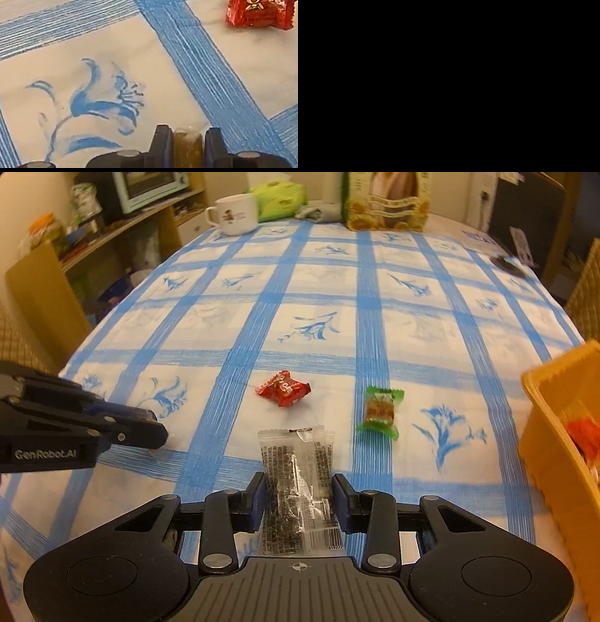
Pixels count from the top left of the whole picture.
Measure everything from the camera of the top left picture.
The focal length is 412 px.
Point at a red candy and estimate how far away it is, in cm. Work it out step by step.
Location: (260, 8)
Endpoints: (226, 5), (294, 14)
Size in the image = √((294 − 226)² + (14 − 5)²) = 69 px
Actual size ≈ 4.0 cm
Depth = focal length × actual size / size in the image = 412 × 4.0 / 69 = 23.9 cm
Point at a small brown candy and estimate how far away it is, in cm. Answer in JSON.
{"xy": [187, 160], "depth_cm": 13.6}
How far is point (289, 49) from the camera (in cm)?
23.7
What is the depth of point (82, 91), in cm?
19.3
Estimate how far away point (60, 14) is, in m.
0.218
